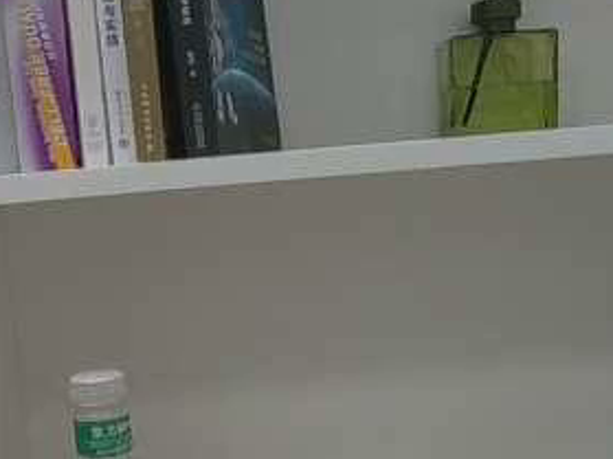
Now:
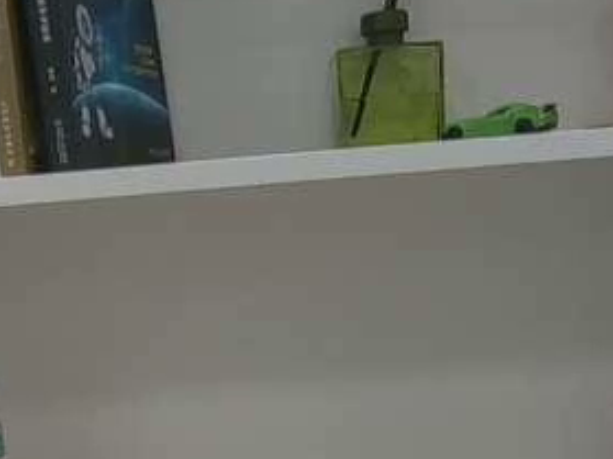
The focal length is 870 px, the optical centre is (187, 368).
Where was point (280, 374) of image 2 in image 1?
[379, 366]
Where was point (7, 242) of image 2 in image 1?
[105, 233]
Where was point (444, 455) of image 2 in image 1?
[542, 447]
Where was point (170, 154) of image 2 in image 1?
[278, 143]
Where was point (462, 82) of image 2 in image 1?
[568, 71]
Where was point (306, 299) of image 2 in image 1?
[407, 290]
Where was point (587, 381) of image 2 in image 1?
out of view
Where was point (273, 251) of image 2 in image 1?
[375, 241]
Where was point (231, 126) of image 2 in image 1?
[336, 115]
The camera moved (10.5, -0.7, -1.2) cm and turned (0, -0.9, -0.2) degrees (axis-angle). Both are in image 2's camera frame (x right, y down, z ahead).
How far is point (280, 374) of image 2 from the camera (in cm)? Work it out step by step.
Match in image 1: (379, 366)
Lens distortion: small
Corrected for the turn = (379, 366) rotated by (0, 0.9, 0.2) degrees = (393, 367)
Parallax in x = 393 - 280 = 113 px
Pixels from centre = 393 - 187 = 206 px
Depth = (focal length * move right - pixels from centre * move ahead) / parallax = (870 * 10.5 - 206 * (-1.2)) / 113 = (9135 - (-247.2)) / 113 = 9382.2 / 113 = 83.0 cm
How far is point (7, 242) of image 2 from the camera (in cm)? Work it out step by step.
Match in image 1: (105, 233)
Lens distortion: small
Corrected for the turn = (105, 233) rotated by (0, 0.9, 0.2) degrees = (119, 233)
Parallax in x = 119 - 7 = 112 px
Pixels from centre = 119 - 187 = -68 px
Depth = (focal length * move right - pixels from centre * move ahead) / parallax = (870 * 10.5 - (-68) * (-1.2)) / 112 = (9135 - 81.6) / 112 = 9053.4 / 112 = 80.8 cm
